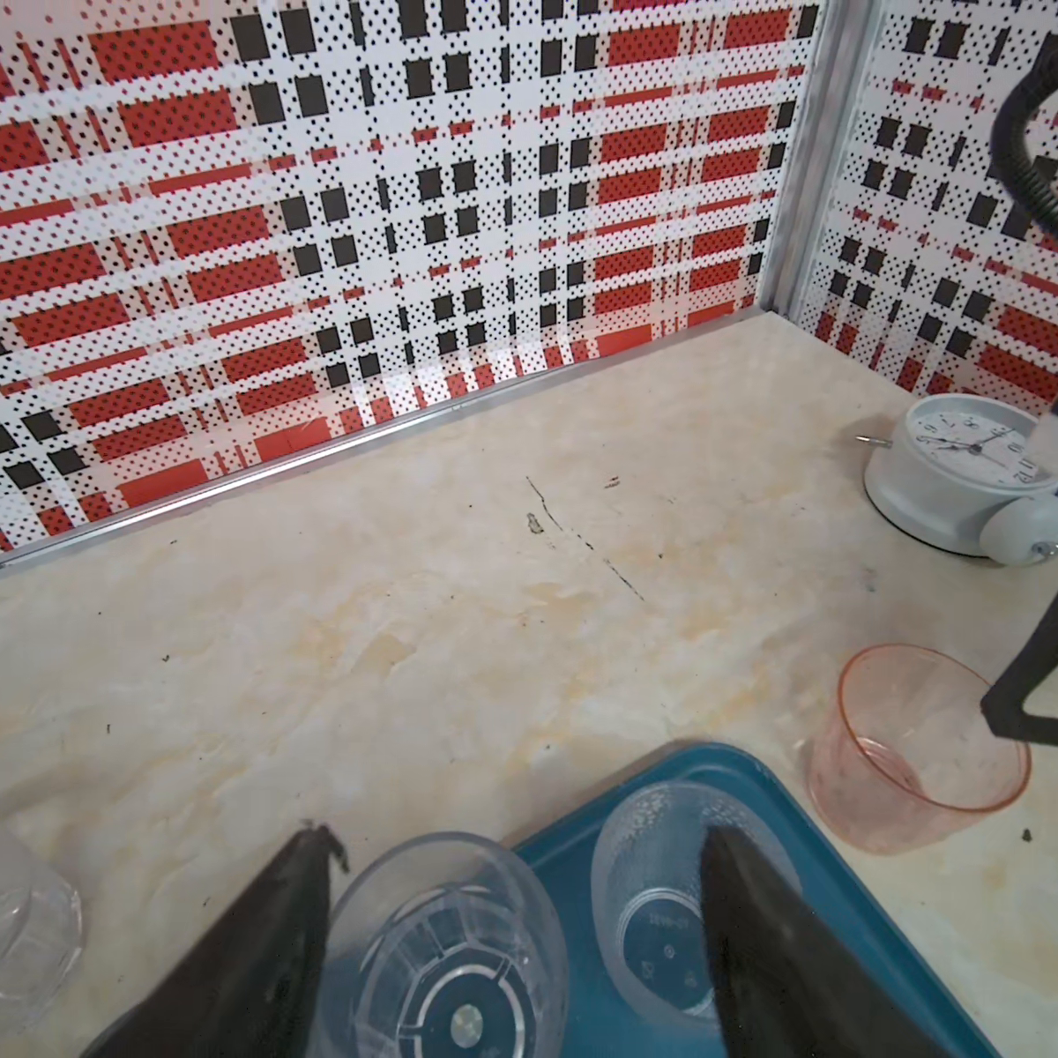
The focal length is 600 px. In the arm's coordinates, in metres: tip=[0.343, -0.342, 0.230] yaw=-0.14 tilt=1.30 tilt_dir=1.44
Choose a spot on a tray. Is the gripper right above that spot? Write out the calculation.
Tray: at (593, 1016)
Where the gripper would land: below the picture
Error right in the picture: about 0.026 m
Error up in the picture: about 0.018 m
Picture right, in the arm's axes = (cos(yaw), sin(yaw)) = (cos(-0.14), sin(-0.14)) = (0.990, -0.140)
Picture up, in the arm's axes = (-sin(yaw), cos(yaw)) = (0.140, 0.990)
Move = error right * picture right + error up * picture up = 0.026 * (0.990, -0.140) + 0.018 * (0.140, 0.990) = (0.028, 0.014) m
Target = tip + move = (0.343, -0.342) + (0.028, 0.014) = (0.371, -0.328) m
Length of the move = sqrt(0.028^2 + 0.014^2) = 0.031 m
Lined up (within 0.02 m)? 0.031 >= 0.02, so no
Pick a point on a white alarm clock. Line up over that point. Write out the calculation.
White alarm clock: at (957, 487)
Where the gripper would land: below the picture
Error right in the picture: about 0.291 m
Error up in the picture: about 0.270 m
Picture right, in the arm's axes = (cos(yaw), sin(yaw)) = (cos(-0.14), sin(-0.14)) = (0.990, -0.140)
Picture up, in the arm's axes = (-sin(yaw), cos(yaw)) = (0.140, 0.990)
Move = error right * picture right + error up * picture up = 0.291 * (0.990, -0.140) + 0.270 * (0.140, 0.990) = (0.326, 0.227) m
Target = tip + move = (0.343, -0.342) + (0.326, 0.227) = (0.669, -0.115) m
Length of the move = sqrt(0.326^2 + 0.227^2) = 0.397 m
Already lined up (within 0.02 m)? 0.397 >= 0.02, so no
